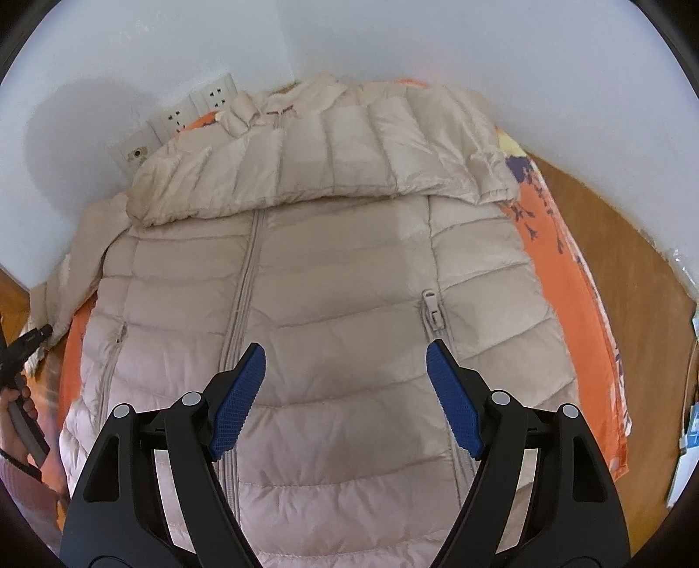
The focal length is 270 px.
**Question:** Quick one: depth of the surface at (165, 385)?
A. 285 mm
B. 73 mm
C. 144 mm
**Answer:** C. 144 mm

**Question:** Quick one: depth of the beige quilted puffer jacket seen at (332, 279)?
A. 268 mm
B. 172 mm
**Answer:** B. 172 mm

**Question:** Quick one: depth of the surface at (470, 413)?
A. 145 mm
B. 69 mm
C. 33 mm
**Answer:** B. 69 mm

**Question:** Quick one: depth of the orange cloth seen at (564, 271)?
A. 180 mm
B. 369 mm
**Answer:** A. 180 mm

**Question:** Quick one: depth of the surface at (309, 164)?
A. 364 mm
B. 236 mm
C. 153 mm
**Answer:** B. 236 mm

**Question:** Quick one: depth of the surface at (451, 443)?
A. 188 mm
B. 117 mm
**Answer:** B. 117 mm

